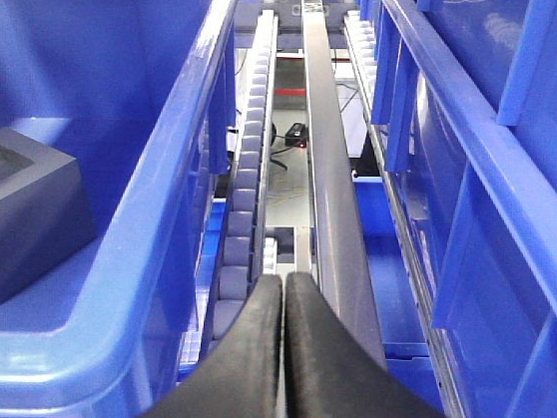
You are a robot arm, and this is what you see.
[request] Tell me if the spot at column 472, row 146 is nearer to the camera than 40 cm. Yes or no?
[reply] Yes.
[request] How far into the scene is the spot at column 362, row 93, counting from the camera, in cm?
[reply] Approximately 71.5 cm.
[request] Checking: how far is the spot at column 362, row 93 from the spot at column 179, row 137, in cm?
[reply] My estimate is 52.7 cm.
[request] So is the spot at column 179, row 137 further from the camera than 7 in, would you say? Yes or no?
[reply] Yes.
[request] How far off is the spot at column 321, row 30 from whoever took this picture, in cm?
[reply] Approximately 81.2 cm.
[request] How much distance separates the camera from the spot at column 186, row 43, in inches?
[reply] That's 20.8 in.
